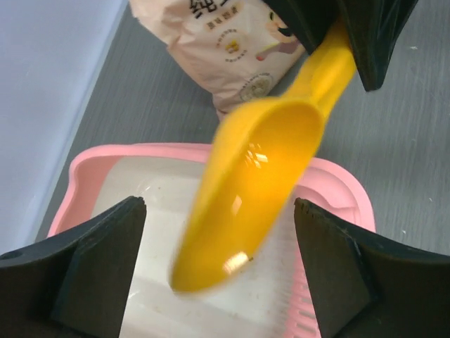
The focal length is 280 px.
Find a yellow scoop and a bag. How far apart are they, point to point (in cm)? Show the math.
Yellow scoop: pixel (266, 144), depth ≈ 15.6 cm
Bag: pixel (235, 47), depth ≈ 31.9 cm
Offset across the image ≈ 12.8 cm
Depth offset = 31.9 - 15.6 = 16.3 cm
Total distance = √(offset across the image² + depth offset²) = √(12.8² + 16.3²) = 20.7 cm
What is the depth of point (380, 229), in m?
0.33
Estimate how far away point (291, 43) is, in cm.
34.8
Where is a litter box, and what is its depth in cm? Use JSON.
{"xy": [266, 303], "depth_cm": 35.2}
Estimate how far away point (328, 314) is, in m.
0.10
